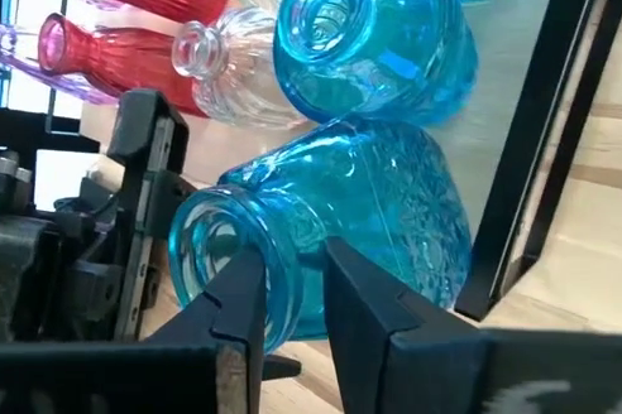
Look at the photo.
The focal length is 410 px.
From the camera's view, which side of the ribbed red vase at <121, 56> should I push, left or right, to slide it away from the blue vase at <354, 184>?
Right.
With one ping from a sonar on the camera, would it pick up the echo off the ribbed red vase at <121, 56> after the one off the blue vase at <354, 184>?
Yes.
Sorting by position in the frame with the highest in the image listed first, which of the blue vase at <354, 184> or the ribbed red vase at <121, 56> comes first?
The ribbed red vase.
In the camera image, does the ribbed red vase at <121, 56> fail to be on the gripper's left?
No.
